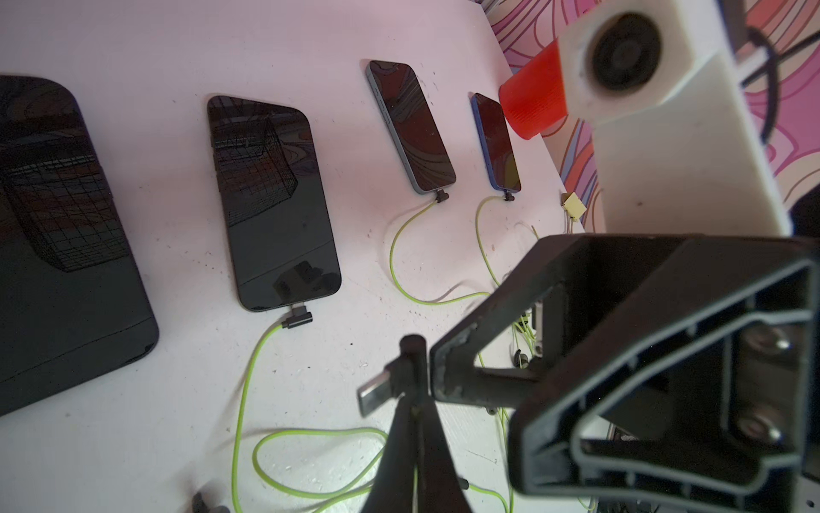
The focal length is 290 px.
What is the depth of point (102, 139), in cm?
16.6
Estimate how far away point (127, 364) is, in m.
0.145
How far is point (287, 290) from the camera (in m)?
0.201
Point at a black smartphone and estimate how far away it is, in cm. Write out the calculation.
Location: (277, 219)
Opposite edges: (253, 100), (293, 303)
Size in pixels = sqrt((293 - 253)^2 + (303 - 100)^2) = 207 px
Physical size: about 14.9 cm
Distance from the camera = focal length * physical size / size in pixels = 290 * 14.9 / 207 = 20.9 cm
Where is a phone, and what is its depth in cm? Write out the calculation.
Location: (391, 77)
Opposite edges: (385, 61), (437, 190)
Size in pixels = sqrt((437 - 385)^2 + (190 - 61)^2) = 139 px
Physical size: about 15.0 cm
Distance from the camera = focal length * physical size / size in pixels = 290 * 15.0 / 139 = 31.3 cm
